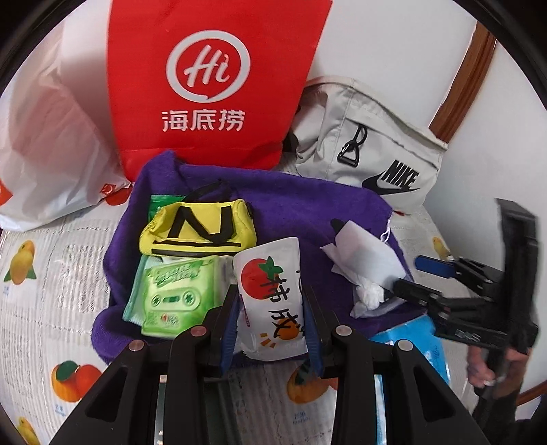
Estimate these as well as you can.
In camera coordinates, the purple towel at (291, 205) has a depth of two hundred eighty-one millimetres.
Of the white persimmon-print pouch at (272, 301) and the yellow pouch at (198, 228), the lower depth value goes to the white persimmon-print pouch.
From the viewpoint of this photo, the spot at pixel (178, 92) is one hundred sixty-seven millimetres away.
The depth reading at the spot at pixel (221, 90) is one hundred eighty millimetres.
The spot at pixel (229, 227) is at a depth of one hundred ninety-one millimetres.
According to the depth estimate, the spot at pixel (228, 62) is one hundred fifty-four millimetres from the camera.
